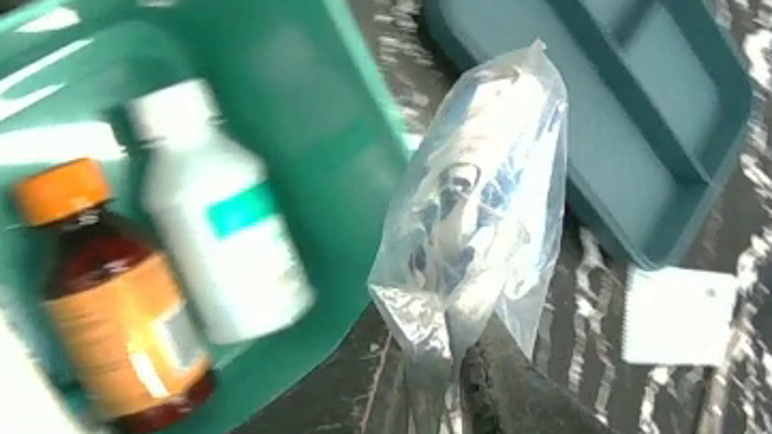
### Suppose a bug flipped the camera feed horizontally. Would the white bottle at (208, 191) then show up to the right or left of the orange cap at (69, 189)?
left

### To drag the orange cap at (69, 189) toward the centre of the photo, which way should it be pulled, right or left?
right

